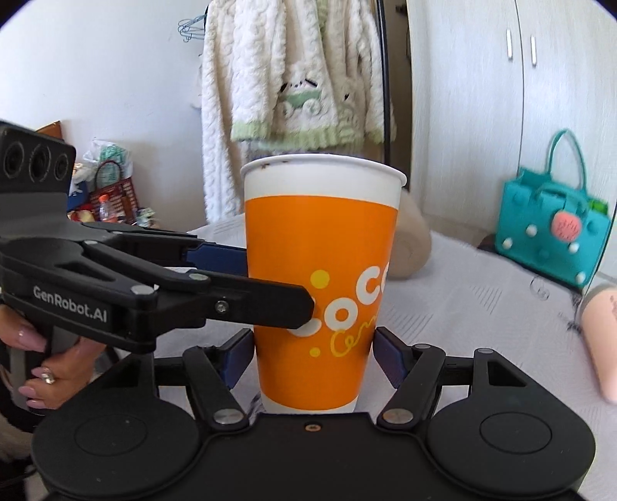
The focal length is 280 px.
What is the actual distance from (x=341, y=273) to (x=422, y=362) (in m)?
0.040

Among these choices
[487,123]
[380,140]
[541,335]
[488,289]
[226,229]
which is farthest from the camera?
[380,140]

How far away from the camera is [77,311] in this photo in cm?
6.4

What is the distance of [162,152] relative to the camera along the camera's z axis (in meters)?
1.184

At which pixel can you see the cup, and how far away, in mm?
[322,285], 96 mm

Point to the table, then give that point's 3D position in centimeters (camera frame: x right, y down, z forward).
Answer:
(482, 308), at (17.1, 4.0, 24.8)

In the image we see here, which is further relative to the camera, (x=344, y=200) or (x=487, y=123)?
(x=487, y=123)

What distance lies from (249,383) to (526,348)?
0.242 m

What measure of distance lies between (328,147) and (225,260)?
0.656 meters

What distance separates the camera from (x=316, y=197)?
86 mm

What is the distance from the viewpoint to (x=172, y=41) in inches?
36.67

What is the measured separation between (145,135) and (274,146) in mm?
835

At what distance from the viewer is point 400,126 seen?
0.953 m

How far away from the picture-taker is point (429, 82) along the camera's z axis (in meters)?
0.673

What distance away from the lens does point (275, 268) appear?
0.099 meters

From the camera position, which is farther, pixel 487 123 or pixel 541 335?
pixel 487 123

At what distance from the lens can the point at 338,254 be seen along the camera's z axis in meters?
0.092

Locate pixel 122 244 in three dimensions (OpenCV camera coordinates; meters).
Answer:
(-0.101, -0.013, 0.129)

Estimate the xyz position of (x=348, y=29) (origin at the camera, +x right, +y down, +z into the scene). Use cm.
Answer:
(11.1, -71.4, 62.6)
